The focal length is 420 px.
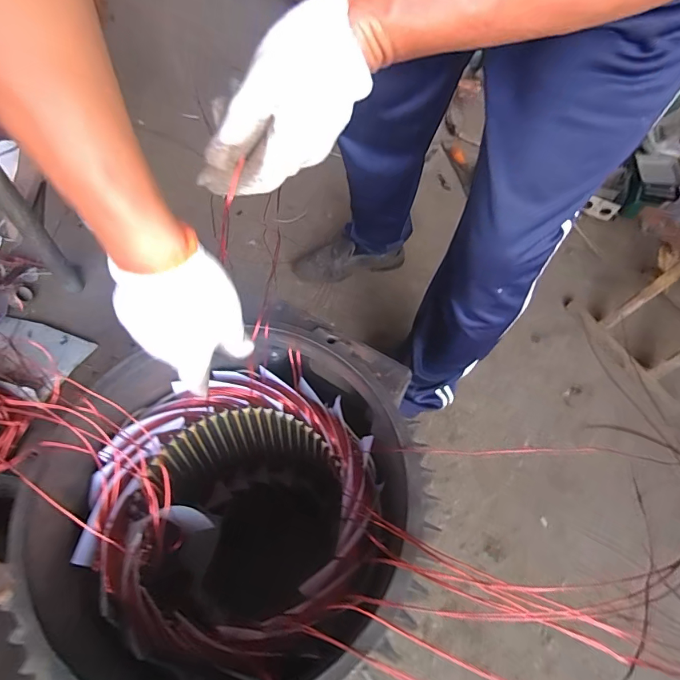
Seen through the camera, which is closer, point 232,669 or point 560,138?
point 232,669

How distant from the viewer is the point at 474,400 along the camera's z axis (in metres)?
0.910

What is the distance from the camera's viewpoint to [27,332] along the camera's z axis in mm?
930

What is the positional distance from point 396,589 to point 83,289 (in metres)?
1.057

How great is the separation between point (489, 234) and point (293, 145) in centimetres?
26.2

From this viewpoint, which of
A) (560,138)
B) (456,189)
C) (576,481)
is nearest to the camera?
(560,138)

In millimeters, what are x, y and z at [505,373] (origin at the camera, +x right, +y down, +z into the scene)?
(361, 73, 952)

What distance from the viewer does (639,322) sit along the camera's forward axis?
42.87 inches

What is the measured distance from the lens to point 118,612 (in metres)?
0.361

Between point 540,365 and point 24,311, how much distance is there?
123.1cm

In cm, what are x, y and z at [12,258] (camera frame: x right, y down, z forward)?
(-88.4, -22.0, 105.9)

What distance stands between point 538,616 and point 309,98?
1.230 feet

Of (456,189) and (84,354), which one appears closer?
(84,354)

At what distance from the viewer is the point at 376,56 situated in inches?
10.98

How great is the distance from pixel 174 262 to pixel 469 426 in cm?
72.9

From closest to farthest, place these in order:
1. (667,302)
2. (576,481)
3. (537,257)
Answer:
(537,257) < (576,481) < (667,302)

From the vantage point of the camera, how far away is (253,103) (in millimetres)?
271

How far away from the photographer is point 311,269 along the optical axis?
3.493 ft

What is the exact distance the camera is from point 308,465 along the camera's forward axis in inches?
28.53

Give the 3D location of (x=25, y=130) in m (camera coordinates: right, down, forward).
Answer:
(-0.187, -0.124, 0.233)

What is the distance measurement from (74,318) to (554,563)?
1.132m

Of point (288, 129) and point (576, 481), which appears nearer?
point (288, 129)

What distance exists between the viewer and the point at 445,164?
126.0 centimetres
